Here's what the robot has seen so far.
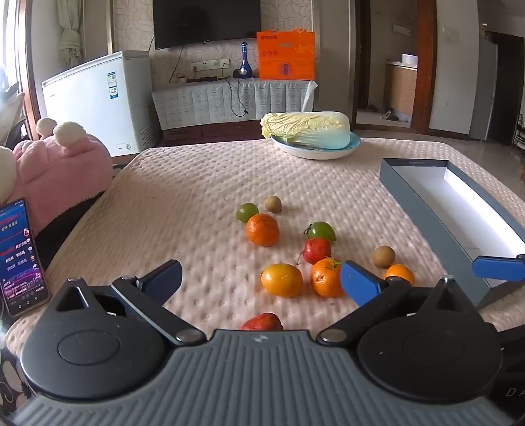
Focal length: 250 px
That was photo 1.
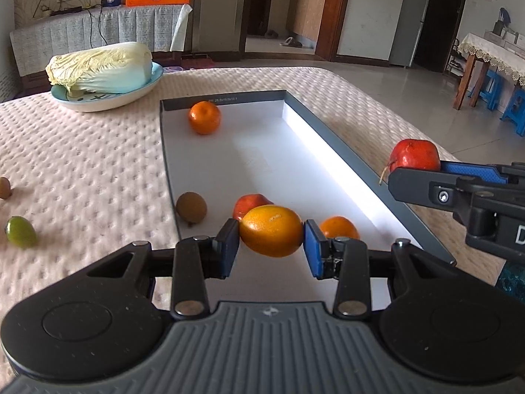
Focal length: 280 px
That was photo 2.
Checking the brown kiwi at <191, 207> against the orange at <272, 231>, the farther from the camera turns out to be the brown kiwi.
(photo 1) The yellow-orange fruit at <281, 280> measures 4 centimeters across.
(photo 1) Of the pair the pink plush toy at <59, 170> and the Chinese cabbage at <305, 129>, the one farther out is the Chinese cabbage.
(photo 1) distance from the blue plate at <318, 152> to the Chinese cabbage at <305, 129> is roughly 7 centimeters
